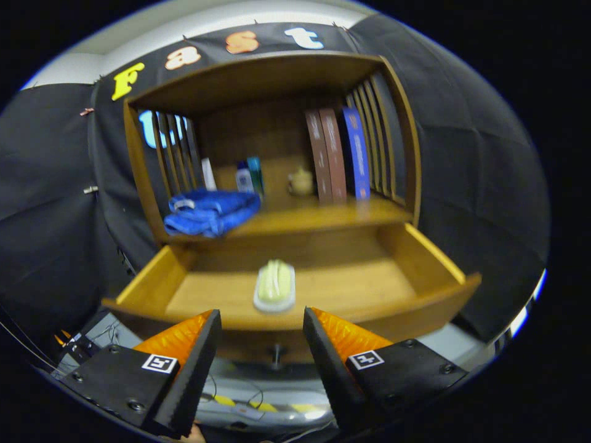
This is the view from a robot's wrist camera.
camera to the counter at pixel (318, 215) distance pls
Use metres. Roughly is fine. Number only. 0.42
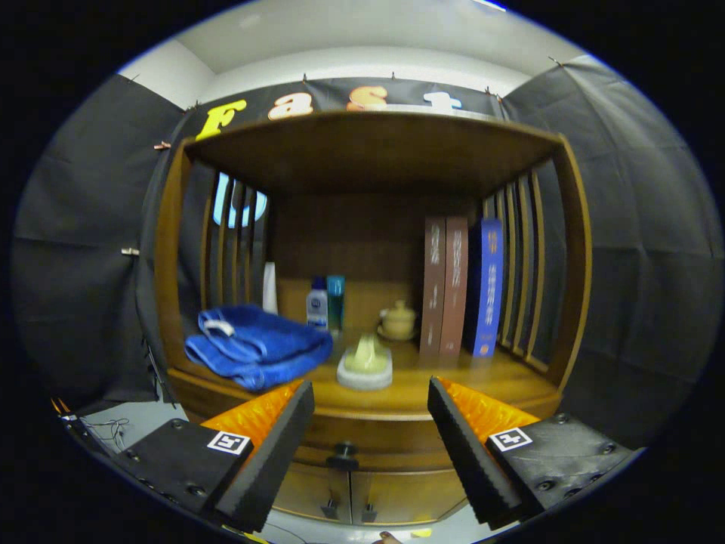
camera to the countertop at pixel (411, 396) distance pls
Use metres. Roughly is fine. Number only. 0.26
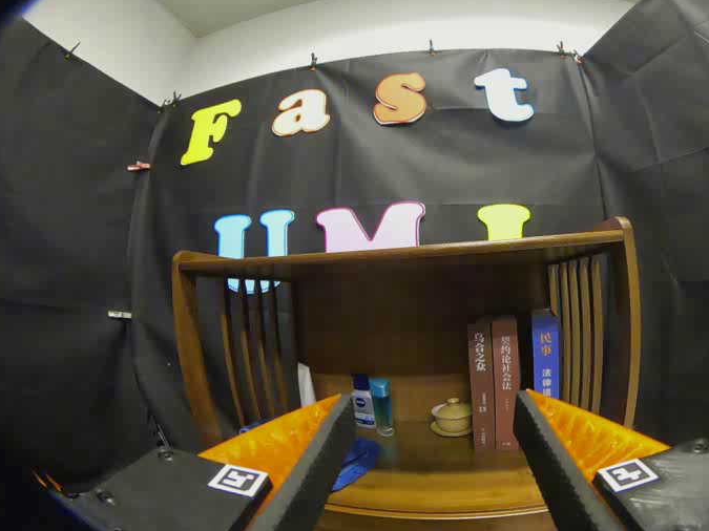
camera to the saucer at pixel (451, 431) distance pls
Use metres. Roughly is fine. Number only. 0.54
